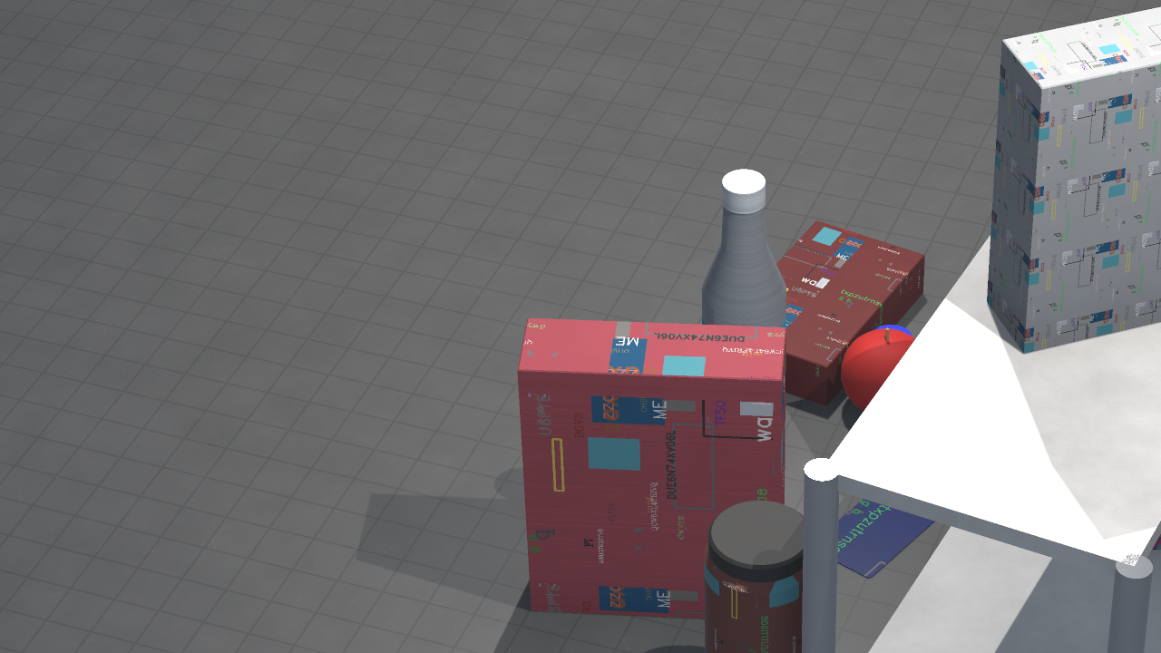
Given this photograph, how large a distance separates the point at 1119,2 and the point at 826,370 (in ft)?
2.068

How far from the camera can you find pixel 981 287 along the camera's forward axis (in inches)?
80.58

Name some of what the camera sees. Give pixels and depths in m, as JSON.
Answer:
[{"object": "card", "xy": [875, 536], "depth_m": 2.210}, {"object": "jar", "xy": [754, 579], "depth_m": 1.969}]

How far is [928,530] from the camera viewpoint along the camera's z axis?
2.215m

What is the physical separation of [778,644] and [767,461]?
0.128 m

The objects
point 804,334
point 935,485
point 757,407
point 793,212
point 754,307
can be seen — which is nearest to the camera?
point 935,485

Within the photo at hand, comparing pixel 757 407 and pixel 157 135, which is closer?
pixel 757 407

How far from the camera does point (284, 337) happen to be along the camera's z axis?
2.417 m

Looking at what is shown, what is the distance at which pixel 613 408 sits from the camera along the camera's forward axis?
6.702 ft

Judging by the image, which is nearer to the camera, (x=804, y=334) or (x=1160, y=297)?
(x=1160, y=297)

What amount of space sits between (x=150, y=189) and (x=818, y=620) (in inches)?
33.49

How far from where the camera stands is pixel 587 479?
2082 millimetres

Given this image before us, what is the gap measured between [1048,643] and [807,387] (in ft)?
1.041

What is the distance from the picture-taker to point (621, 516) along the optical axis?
209.9 cm

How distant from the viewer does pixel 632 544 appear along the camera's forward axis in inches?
83.22

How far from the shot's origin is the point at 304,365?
2.388 metres

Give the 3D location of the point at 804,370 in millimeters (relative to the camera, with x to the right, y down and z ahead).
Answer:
(166, 33, 2320)

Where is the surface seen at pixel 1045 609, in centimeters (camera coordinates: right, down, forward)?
(31.7, 19.3, 212.8)
